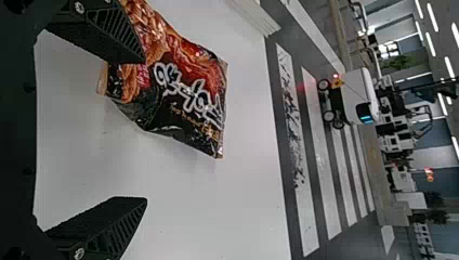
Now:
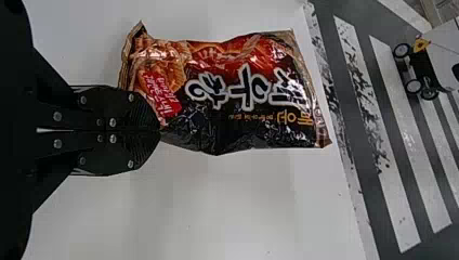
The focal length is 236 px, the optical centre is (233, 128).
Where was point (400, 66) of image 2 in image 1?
[321, 97]
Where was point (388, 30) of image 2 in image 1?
[315, 65]
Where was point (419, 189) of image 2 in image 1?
[323, 202]
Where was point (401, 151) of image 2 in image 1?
[313, 169]
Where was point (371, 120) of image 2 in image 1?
[295, 140]
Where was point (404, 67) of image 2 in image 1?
[323, 99]
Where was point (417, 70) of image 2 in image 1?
[332, 103]
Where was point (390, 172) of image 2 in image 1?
[304, 187]
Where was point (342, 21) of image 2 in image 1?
[282, 49]
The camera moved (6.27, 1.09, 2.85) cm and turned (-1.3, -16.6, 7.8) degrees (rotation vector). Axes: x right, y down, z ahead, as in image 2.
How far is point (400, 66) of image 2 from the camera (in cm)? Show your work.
Match in image 1: (321, 97)
Lens distortion: small
Without the rotation = (321, 97) rotated by (1.3, 16.6, -7.8) degrees = (405, 67)
Parallax in x = 405 − 400 = 5 px, too small to triangulate
Depth by eye ≈ 312.7 cm
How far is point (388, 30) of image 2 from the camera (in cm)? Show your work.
Match in image 1: (315, 65)
Lens distortion: small
Without the rotation = (315, 65) rotated by (1.3, 16.6, -7.8) degrees = (392, 31)
Parallax in x = 392 − 388 = 4 px, too small to triangulate
Depth by eye ≈ 330.2 cm
